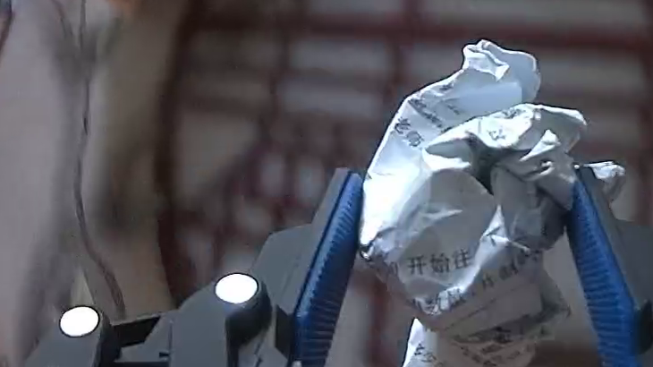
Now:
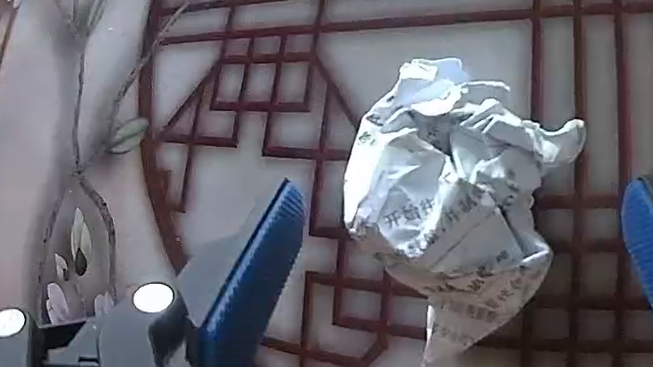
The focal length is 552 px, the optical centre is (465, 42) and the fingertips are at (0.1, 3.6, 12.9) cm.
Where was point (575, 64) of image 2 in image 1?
out of view
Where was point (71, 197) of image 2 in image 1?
[72, 255]
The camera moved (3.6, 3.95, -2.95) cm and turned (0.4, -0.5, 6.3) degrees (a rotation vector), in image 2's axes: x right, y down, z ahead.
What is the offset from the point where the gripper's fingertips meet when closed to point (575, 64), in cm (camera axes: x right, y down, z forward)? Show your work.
Match in image 1: out of view, so can't triangulate
Depth: about 17.9 cm
Right of the camera = (x - centre x) * depth / focal length = (575 - 465) * 17.9 / 552 = 3.6 cm
Down from the camera = (y - centre y) * depth / focal length = (64 - 42) * 17.9 / 552 = 0.7 cm
From the fingertips = (right, down, depth) - fingertips = (3.6, 0.7, 17.9) - (0.1, 3.6, 12.9) = (3.5, -2.9, 5.0) cm
Would the fingertips close on that exact spot? no
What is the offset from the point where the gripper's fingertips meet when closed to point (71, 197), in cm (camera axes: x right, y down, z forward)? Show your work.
Match in image 1: (72, 255)
Lens distortion: too large to triangulate
Depth: about 22.4 cm
Right of the camera: about -20.5 cm
Down from the camera: about 8.1 cm
From the fingertips = (right, down, depth) - fingertips = (-20.5, 8.1, 22.4) - (0.1, 3.6, 12.9) = (-20.6, 4.5, 9.5) cm
Would the fingertips close on that exact spot? no
